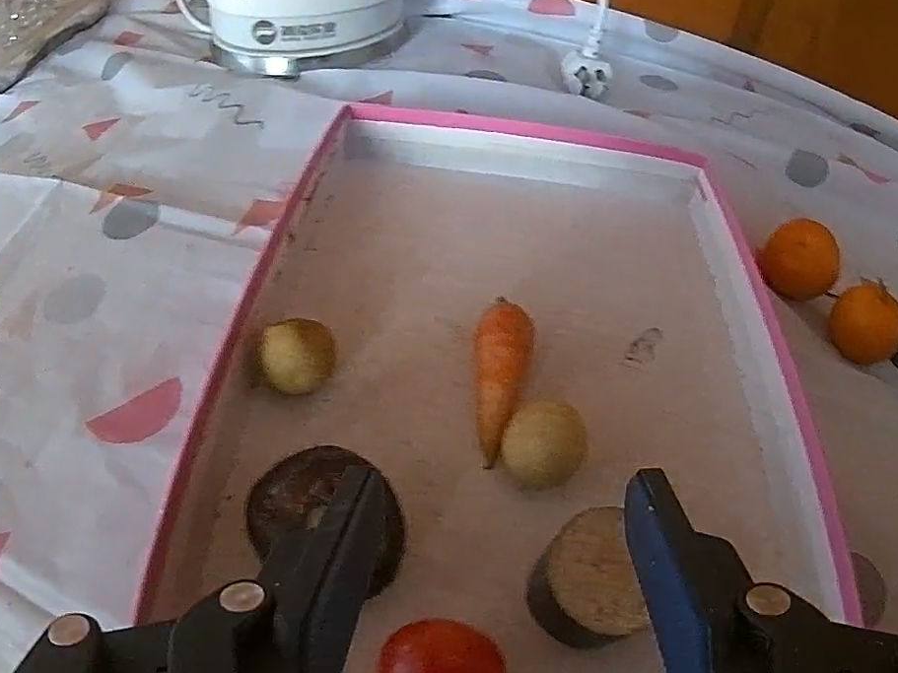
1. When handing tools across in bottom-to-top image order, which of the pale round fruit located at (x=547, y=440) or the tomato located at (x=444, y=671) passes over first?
the tomato
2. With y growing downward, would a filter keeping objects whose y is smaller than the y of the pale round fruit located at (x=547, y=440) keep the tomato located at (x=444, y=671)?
no
